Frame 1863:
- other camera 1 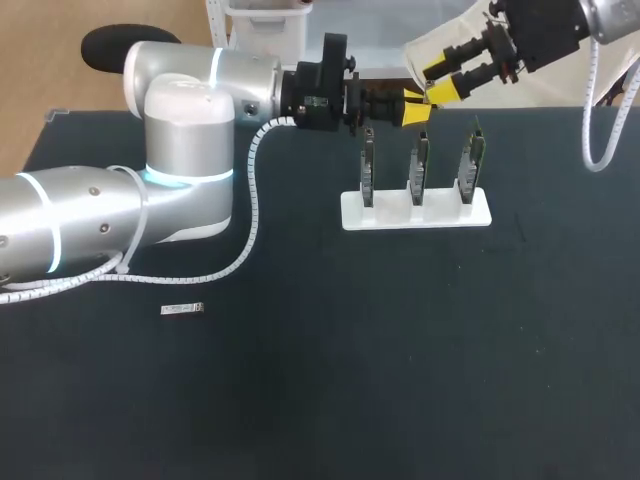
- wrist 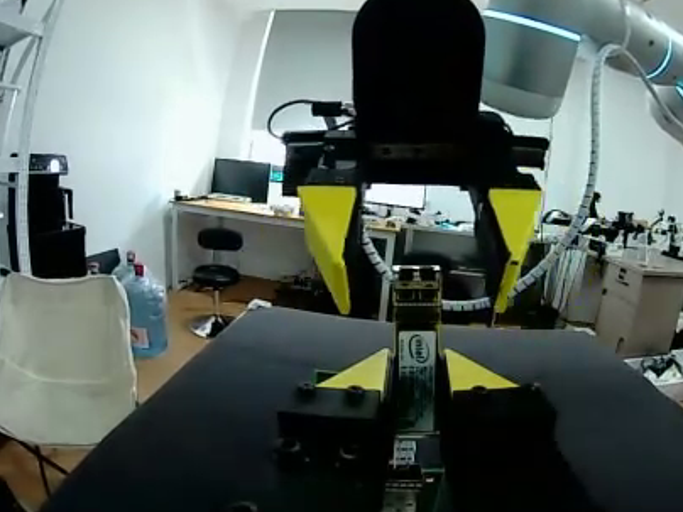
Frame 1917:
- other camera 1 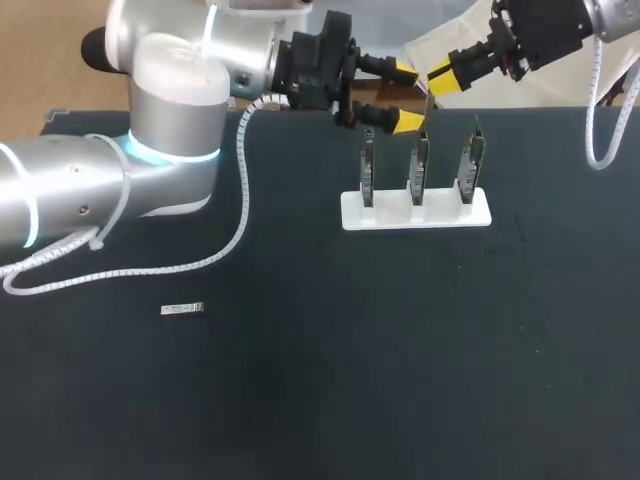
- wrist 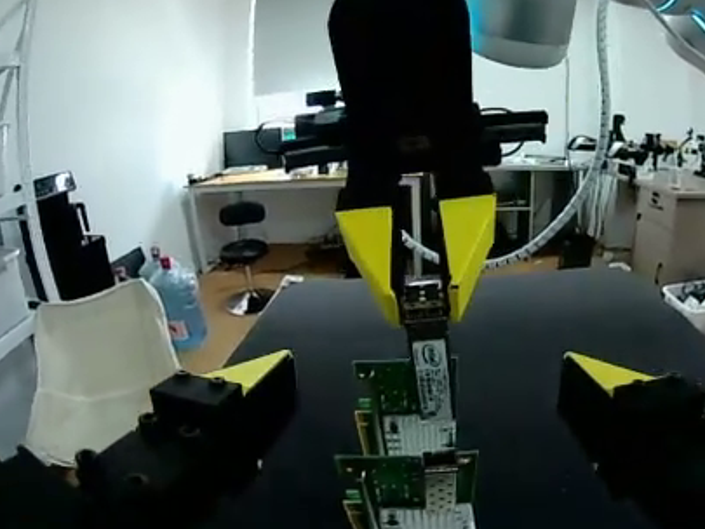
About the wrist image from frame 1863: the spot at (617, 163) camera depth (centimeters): 238
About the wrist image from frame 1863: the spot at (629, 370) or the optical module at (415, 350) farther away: spot at (629, 370)
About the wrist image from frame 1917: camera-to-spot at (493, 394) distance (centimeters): 37
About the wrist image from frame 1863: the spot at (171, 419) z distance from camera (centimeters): 33
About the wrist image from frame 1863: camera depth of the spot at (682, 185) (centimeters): 204
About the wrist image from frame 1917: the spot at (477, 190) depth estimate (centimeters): 17
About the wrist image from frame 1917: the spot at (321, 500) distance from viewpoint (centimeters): 27
